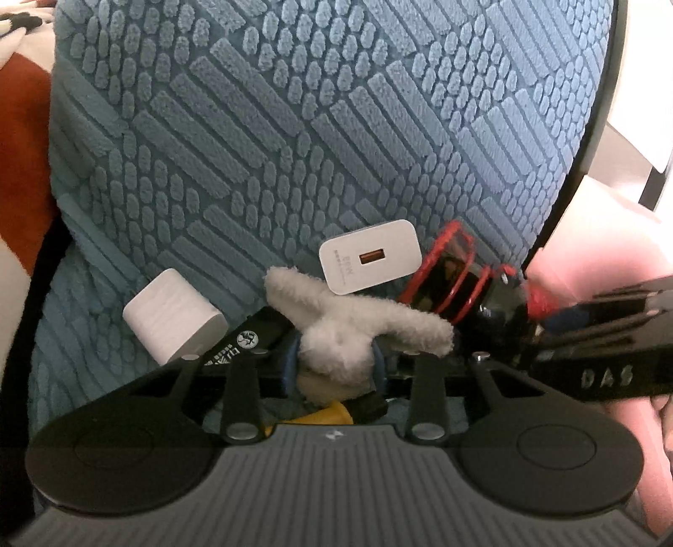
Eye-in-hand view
Judging by eye, the blue textured mat located at x=295, y=126 is 6 inches from the camera.
Between the white charger located at x=370, y=257 and the white block adapter located at x=175, y=316, the object deeper in the scene is the white charger.
The white fluffy toy located at x=337, y=337 appears at a camera distance of 5 inches.
With the point at x=74, y=171 set to zero depth, the point at x=411, y=184 sits at 3 inches.
The range from the camera to the point at x=195, y=44 is 4 inches.
The range from the camera to the point at x=512, y=96 is 6 inches.
Judging by eye, the point at x=393, y=107 is 6 inches from the camera.
Of the point at x=346, y=233 and the point at x=251, y=431, the one nearer the lens is the point at x=251, y=431.
